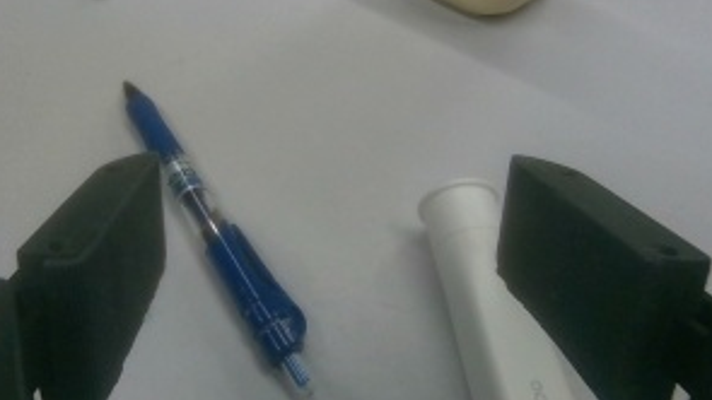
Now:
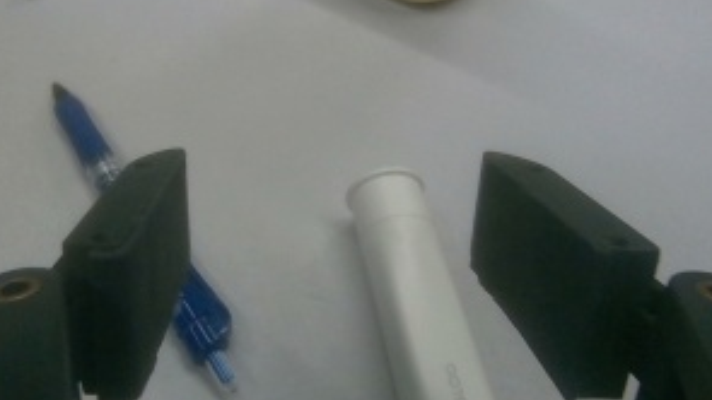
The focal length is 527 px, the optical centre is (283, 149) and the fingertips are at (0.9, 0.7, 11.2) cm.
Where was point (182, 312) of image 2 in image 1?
[257, 313]
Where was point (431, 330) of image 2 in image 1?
[514, 345]
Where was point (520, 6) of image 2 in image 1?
[585, 20]
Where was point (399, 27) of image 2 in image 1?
[462, 38]
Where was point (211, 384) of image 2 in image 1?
[286, 386]
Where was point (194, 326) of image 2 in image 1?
[270, 328]
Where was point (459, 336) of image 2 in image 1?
[543, 352]
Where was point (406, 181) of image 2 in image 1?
[483, 193]
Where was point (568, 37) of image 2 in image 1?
[638, 53]
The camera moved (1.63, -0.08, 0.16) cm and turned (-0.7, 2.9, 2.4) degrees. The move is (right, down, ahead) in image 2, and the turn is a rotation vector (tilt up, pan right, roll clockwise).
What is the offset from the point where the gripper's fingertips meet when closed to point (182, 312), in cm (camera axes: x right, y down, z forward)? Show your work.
Match in image 1: (257, 313)
Lens distortion: small
Without the rotation = (257, 313) rotated by (0.7, -2.9, -2.4) degrees = (237, 308)
Disparity in x = 237 - 182 = 55 px
Pixels from centre = 237 - 283 = -46 px
Depth = (focal length * move right - pixels from centre * move ahead) / disparity = (527 * 1.63 - (-46) * 0.16) / 55 = (859.01 - (-7.36)) / 55 = 866.37 / 55 = 15.8 cm
Right of the camera = (x - centre x) * depth / focal length = (182 - 283) * 15.8 / 527 = -3.0 cm
Down from the camera = (y - centre y) * depth / focal length = (312 - 149) * 15.8 / 527 = 4.9 cm
Offset = (right, down, depth) - fingertips = (-3.0, 4.9, 15.8) - (0.9, 0.7, 11.2) = (-3.9, 4.2, 4.6) cm
Between the fingers? no
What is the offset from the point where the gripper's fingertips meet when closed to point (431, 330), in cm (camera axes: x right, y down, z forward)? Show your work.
Match in image 1: (514, 345)
Lens distortion: small
Without the rotation = (514, 345) rotated by (0.7, -2.9, -2.4) degrees = (490, 325)
Disparity in x = 490 - 431 = 59 px
Pixels from centre = 490 - 283 = 207 px
Depth = (focal length * move right - pixels from centre * move ahead) / disparity = (527 * 1.63 - 207 * 0.16) / 59 = (859.01 - 33.12) / 59 = 825.89 / 59 = 14.0 cm
Right of the camera = (x - centre x) * depth / focal length = (431 - 283) * 14.0 / 527 = 3.9 cm
Down from the camera = (y - centre y) * depth / focal length = (330 - 149) * 14.0 / 527 = 4.8 cm
Offset = (right, down, depth) - fingertips = (3.9, 4.8, 14.0) - (0.9, 0.7, 11.2) = (3.0, 4.1, 2.8) cm
Between the fingers? no
